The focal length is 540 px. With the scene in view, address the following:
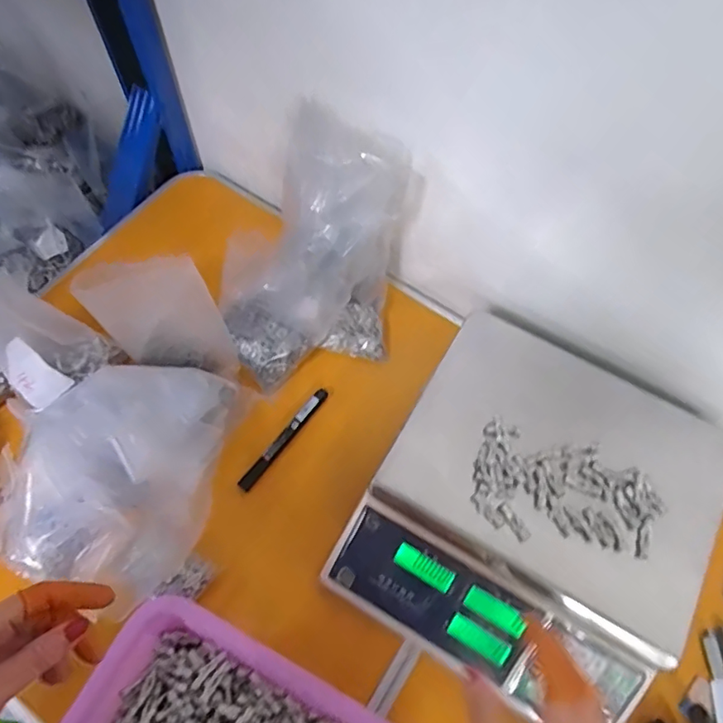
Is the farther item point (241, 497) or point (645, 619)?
point (241, 497)

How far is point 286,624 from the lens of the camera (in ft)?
1.812

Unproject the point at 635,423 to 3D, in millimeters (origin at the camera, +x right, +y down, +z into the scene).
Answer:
(257, 59, 505)

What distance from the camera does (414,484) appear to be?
0.493 m

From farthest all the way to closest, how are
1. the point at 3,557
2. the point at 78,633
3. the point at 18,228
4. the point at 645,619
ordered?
1. the point at 18,228
2. the point at 3,557
3. the point at 645,619
4. the point at 78,633

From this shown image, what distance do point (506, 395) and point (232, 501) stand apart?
12.09 inches

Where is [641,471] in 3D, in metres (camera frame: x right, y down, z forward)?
(0.257, 0.101, 0.494)

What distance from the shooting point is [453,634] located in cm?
49.6

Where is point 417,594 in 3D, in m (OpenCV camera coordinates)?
(0.052, 0.218, 0.505)

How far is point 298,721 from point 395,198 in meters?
0.508

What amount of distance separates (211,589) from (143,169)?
540mm

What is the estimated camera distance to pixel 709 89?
21.82 inches

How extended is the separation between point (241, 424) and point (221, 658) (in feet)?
0.756

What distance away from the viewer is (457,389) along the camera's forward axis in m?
0.524

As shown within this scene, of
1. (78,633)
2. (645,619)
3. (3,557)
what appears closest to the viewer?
(78,633)

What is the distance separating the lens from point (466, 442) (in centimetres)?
50.5

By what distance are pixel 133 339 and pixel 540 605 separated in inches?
19.27

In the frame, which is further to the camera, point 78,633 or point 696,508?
point 696,508

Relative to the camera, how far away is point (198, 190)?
28.42 inches

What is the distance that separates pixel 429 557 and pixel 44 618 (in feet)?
1.010

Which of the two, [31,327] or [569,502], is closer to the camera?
[569,502]

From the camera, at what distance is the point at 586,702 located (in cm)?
34.1

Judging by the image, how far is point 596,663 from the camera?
0.466 meters
